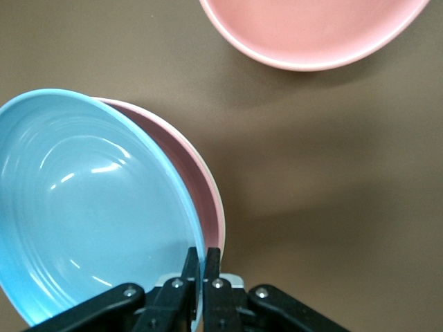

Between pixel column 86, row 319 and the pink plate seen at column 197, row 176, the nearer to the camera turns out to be pixel column 86, row 319.
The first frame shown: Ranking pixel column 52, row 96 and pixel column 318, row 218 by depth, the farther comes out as pixel column 318, row 218.
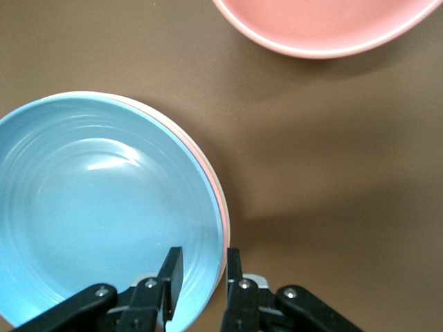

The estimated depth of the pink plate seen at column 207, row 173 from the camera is seventeen centimetres.
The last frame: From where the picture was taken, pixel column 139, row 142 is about nineteen centimetres away.
